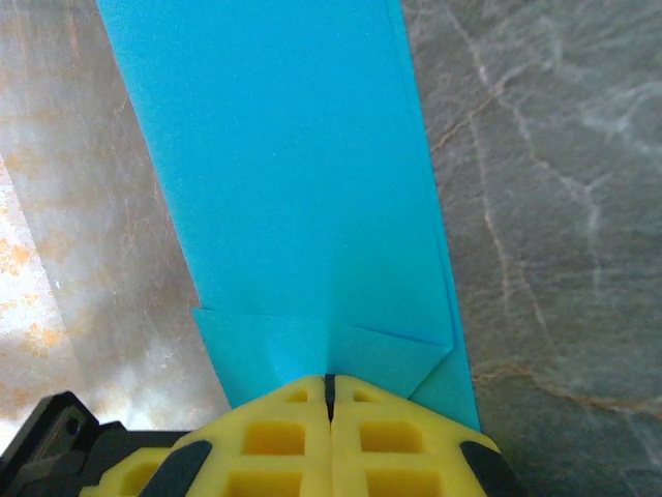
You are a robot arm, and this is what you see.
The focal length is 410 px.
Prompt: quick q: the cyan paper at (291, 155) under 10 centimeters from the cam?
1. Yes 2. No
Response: 1.

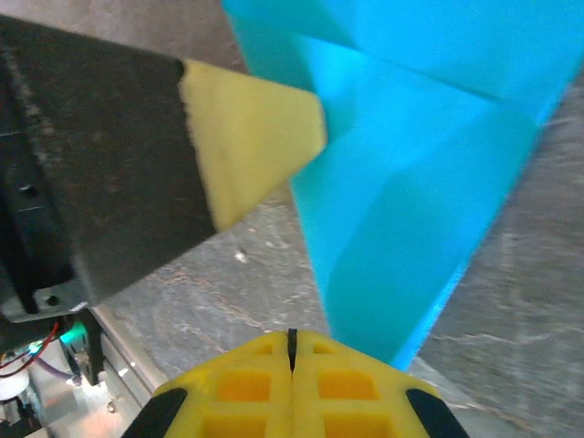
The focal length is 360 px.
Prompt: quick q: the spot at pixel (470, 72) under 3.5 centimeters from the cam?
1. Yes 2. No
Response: 2.

